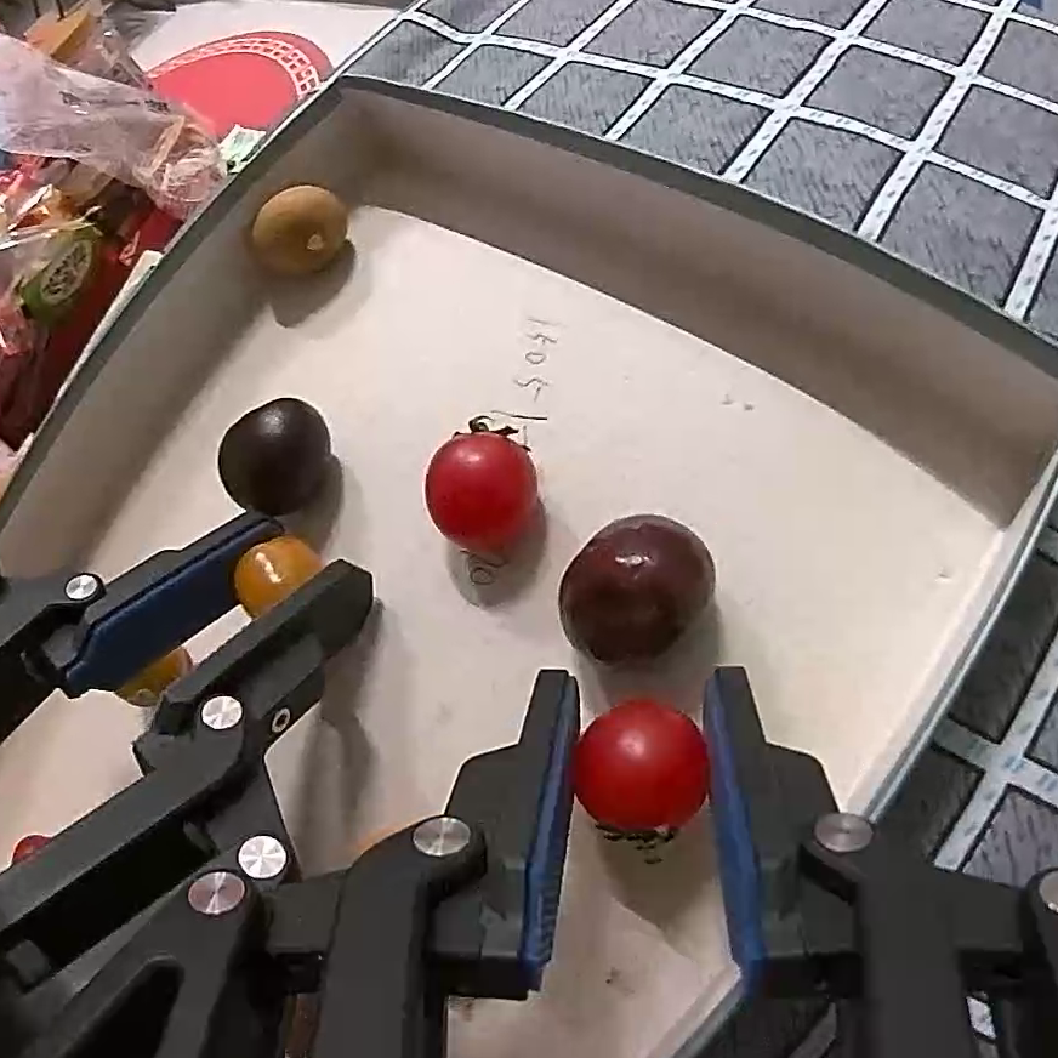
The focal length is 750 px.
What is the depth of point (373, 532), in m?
0.159
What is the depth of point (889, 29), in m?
0.190
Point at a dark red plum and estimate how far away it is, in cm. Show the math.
Position in the image: (637, 591)
Edge pixels: (581, 651), (688, 529)
Apparent span = √((688 - 581)² + (651 - 529)²) = 162 px
Physical span ≈ 2.8 cm
Depth = focal length · physical span / apparent span = 750 · 2.8 / 162 = 13.0 cm
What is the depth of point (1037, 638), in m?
0.127
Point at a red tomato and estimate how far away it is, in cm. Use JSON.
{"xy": [643, 760], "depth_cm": 10.2}
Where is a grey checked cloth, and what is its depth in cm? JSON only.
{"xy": [897, 78], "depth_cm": 18.2}
